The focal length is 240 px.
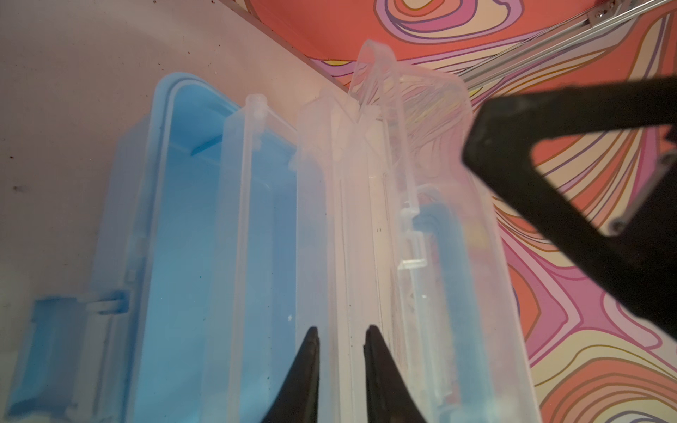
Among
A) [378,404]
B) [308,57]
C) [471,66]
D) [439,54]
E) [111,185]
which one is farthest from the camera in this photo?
[471,66]

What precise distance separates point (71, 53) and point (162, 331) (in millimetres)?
191

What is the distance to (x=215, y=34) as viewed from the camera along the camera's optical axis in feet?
0.850

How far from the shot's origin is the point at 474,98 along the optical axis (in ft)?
1.848

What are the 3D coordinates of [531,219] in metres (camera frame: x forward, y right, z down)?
(0.062, 0.050, 0.003)

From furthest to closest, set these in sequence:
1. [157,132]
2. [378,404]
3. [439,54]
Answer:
1. [439,54]
2. [157,132]
3. [378,404]

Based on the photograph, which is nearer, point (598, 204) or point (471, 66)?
point (598, 204)

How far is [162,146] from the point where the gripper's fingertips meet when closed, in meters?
0.120

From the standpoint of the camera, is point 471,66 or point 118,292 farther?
point 471,66

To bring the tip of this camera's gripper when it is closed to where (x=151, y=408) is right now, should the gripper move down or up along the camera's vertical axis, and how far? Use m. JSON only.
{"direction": "down", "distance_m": 0.074}

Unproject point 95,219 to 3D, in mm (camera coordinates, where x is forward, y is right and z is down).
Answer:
(154, -160, 7)

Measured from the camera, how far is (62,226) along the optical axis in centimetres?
14.2

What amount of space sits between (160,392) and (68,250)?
105 millimetres

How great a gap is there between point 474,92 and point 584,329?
1.635 ft

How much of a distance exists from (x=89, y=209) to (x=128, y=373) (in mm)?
114

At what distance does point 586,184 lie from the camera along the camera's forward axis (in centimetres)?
44.0

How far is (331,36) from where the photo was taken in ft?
1.293

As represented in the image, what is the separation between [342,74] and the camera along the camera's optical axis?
482 mm

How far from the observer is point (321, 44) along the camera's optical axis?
406mm

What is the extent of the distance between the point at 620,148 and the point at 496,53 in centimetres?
28.0

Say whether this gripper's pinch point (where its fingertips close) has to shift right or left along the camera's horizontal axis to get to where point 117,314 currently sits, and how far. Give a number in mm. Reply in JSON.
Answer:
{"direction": "left", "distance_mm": 91}

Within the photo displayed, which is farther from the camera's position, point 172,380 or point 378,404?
point 172,380

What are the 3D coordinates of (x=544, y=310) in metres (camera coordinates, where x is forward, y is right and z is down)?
(0.466, 0.403, 0.190)

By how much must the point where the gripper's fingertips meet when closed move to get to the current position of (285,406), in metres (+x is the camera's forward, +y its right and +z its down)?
(-0.035, -0.013, -0.004)

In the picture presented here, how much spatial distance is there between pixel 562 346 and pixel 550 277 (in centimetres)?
12.0

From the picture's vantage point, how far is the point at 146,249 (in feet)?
0.345

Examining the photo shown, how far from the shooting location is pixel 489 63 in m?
0.521
